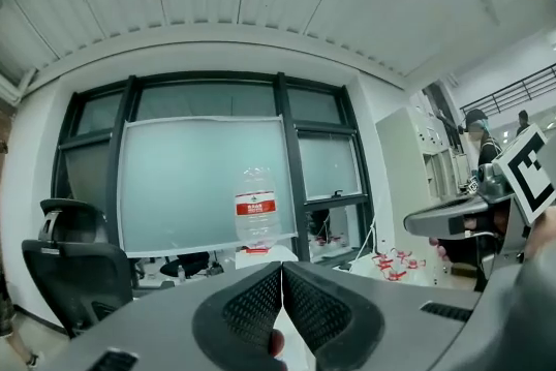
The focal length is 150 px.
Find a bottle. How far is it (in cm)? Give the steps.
Location: (257, 217)
Edges: (255, 167), (259, 249)
Size in pixels = sqrt((259 - 255)^2 + (249 - 167)^2) = 82 px
Physical size ≈ 39.9 cm
Distance from the camera = focal length * physical size / size in pixels = 150 * 39.9 / 82 = 73.0 cm
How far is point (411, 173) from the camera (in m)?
1.143
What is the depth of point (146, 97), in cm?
119.7
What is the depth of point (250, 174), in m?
0.745
